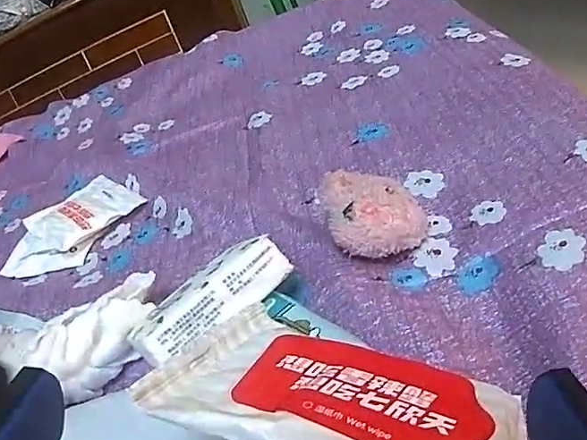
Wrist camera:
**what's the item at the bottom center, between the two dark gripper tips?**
It's a wet wipe packet with a big red printed panel.

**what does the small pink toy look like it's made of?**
It looks like soft, fluffy plush fabric.

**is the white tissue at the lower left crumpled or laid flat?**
crumpled

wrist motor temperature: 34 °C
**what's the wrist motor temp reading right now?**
34 °C

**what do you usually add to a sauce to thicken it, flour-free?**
cornstarch slurry

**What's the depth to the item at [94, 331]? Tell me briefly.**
About 241 mm from the camera.

